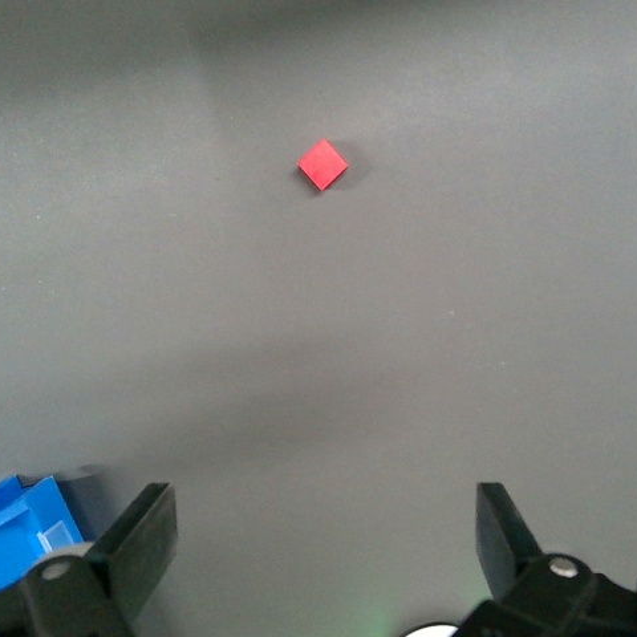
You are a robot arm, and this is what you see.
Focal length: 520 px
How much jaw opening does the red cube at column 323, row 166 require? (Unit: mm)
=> 40 millimetres
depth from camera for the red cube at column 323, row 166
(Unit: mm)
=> 514 millimetres
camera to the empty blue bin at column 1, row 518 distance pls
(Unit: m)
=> 0.530 metres
